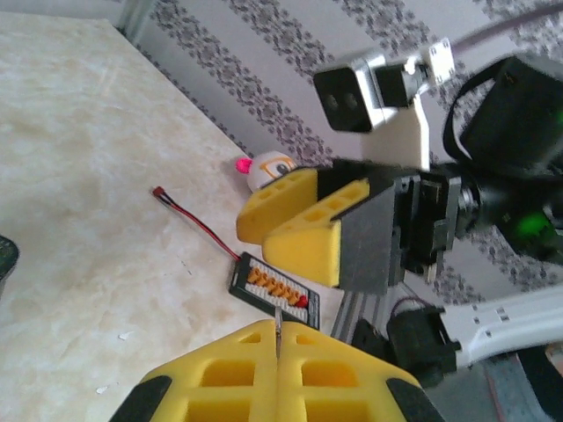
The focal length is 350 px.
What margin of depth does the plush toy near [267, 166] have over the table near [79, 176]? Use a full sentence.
The camera's distance to the plush toy near [267, 166] is greater than its distance to the table near [79, 176] by 16.3 cm.
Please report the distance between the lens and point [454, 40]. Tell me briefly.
Point [454, 40] lies at roughly 56.5 cm from the camera.
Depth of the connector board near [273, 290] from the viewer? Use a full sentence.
The connector board near [273, 290] is at a depth of 47.8 cm.
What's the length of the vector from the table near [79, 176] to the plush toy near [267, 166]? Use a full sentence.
The Euclidean distance from the table near [79, 176] to the plush toy near [267, 166] measures 28.2 cm.
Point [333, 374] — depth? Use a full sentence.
Relative to the camera, point [333, 374] sits at a depth of 7.2 cm.
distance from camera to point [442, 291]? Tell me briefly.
Point [442, 291] lies at roughly 73.4 cm from the camera.
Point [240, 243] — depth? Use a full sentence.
Relative to the camera, point [240, 243] sits at a depth of 52.7 cm.
